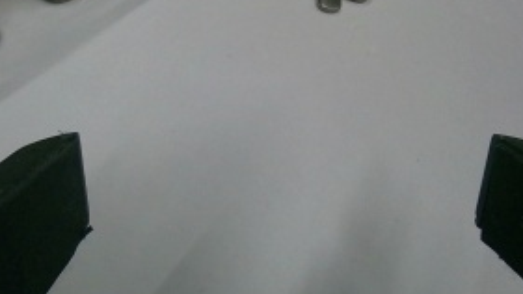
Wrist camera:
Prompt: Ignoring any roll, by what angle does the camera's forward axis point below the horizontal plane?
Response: 53 degrees

